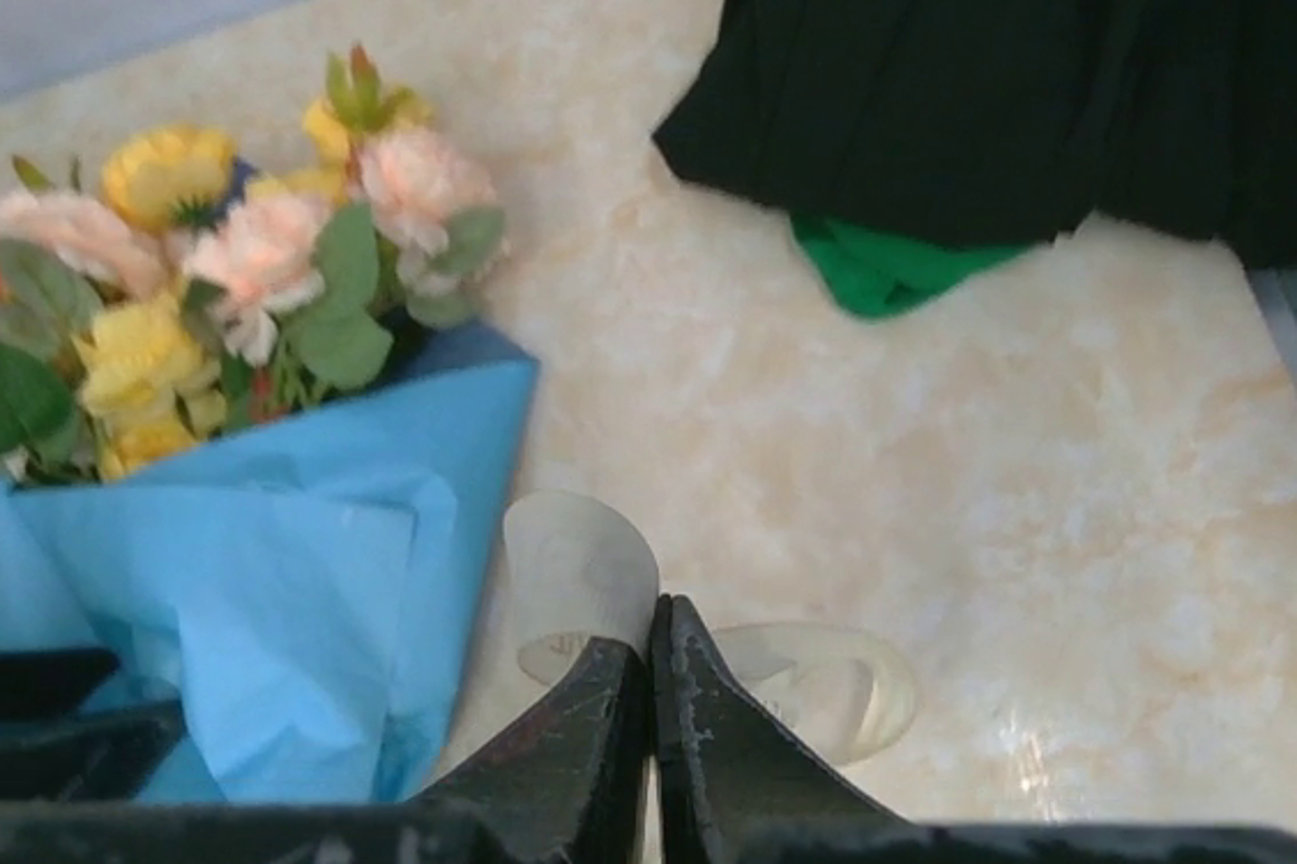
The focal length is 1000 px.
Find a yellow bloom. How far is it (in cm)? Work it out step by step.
Location: (167, 171)
Opposite edges: (105, 193), (233, 161)
Apparent size = sqrt((233 - 105)^2 + (193 - 161)^2) = 132 px
Actual size: about 5.1 cm
Depth = focal length * actual size / apparent size = 1000 * 5.1 / 132 = 38.6 cm
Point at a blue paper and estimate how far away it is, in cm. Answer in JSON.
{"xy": [268, 567], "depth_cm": 37.6}
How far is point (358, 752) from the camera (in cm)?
37.3
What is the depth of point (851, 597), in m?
0.396
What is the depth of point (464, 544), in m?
0.391
